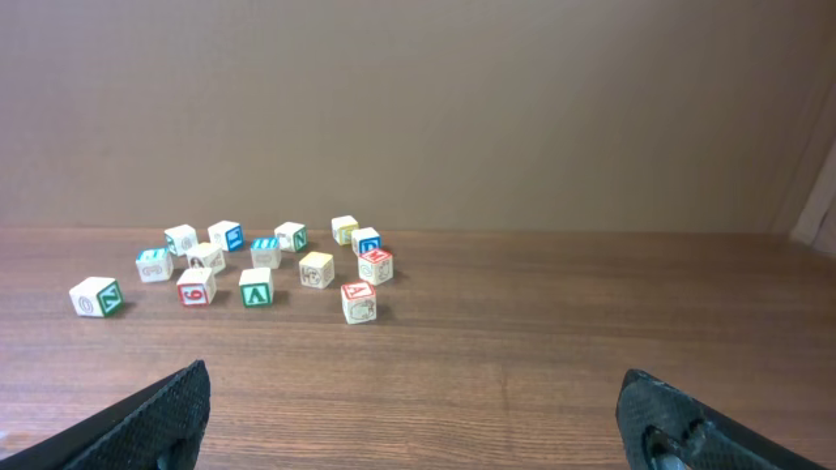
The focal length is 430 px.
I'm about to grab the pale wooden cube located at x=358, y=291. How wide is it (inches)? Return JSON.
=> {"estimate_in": 1.3}
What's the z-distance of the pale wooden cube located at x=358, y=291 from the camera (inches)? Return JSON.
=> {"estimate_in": 17.0}
